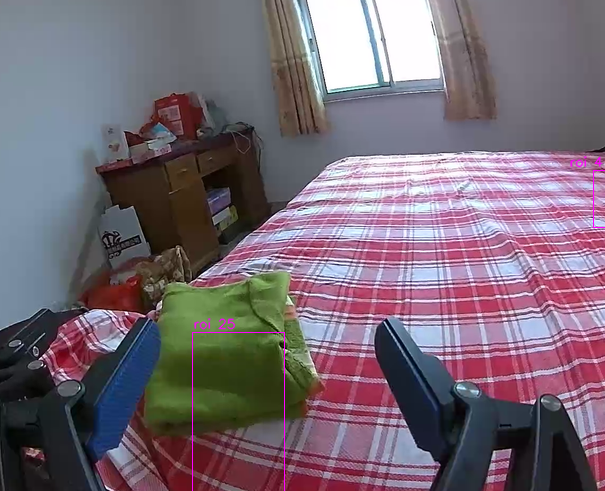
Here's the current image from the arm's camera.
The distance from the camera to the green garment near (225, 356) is 0.363 m.
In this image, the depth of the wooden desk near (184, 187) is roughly 1.805 m.
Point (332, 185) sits 1.195 m from the camera.
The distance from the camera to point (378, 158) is 1.527 m.
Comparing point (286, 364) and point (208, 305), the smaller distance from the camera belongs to point (286, 364).
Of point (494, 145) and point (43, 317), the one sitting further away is point (494, 145).
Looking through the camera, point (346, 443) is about 0.292 m away.
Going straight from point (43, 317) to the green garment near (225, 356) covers 0.255 m.
